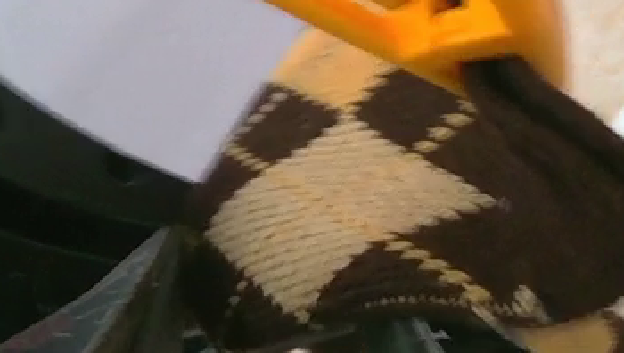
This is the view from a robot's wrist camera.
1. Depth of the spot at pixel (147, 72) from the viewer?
~557 mm
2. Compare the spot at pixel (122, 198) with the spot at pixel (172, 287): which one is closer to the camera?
The spot at pixel (172, 287)
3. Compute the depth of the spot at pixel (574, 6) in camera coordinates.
~546 mm
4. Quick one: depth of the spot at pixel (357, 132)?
~127 mm
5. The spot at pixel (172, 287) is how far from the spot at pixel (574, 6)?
~491 mm
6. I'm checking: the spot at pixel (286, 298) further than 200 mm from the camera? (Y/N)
N
